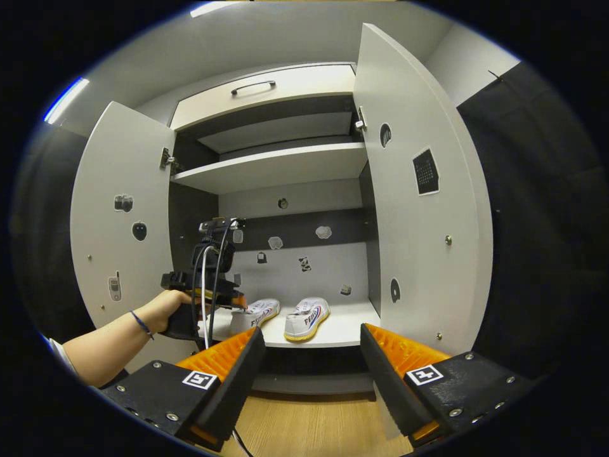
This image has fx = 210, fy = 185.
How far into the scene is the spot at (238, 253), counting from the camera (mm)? 700 millimeters.
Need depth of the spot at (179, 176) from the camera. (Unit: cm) 44.4 centimeters.
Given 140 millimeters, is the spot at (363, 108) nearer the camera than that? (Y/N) N.
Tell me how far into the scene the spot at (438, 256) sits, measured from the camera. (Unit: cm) 15.3 centimeters.
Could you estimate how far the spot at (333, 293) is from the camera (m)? 0.670 meters.
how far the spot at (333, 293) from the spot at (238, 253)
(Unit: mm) 376 millimeters.
